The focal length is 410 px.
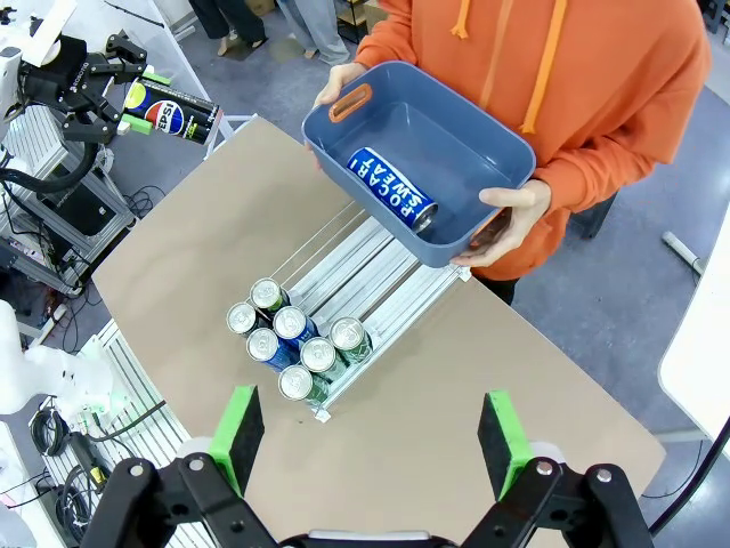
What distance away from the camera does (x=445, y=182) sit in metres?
0.58

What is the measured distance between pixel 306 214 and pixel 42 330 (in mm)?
1961

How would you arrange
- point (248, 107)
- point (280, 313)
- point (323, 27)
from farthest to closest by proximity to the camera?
point (248, 107)
point (323, 27)
point (280, 313)

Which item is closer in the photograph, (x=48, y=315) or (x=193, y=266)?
(x=193, y=266)

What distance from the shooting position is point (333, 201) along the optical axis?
84.7 cm

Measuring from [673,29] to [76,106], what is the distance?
0.66m

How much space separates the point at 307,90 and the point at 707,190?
7.802ft

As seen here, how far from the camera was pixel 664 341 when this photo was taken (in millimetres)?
1476

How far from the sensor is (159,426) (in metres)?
0.85

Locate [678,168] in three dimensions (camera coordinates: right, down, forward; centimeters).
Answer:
(175.2, -64.4, 173.6)

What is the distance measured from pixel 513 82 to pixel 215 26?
2573 millimetres

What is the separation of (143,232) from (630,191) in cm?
208.8

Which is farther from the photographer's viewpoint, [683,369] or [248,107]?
[248,107]

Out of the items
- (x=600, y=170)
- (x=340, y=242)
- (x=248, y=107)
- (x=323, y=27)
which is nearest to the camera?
(x=600, y=170)

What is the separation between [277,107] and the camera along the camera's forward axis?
214.6 cm

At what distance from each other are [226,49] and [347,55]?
0.90 m

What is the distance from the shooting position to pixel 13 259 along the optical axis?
1412 mm

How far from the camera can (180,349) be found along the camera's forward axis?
0.78 m

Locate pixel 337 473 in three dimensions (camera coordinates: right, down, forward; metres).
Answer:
(-0.046, 0.327, 0.659)

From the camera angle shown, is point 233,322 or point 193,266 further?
point 193,266

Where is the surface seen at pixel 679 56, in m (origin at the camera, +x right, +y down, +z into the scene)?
(0.365, -0.263, 0.315)

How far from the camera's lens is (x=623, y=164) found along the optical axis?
0.49 metres

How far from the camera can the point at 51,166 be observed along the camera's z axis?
1.29m
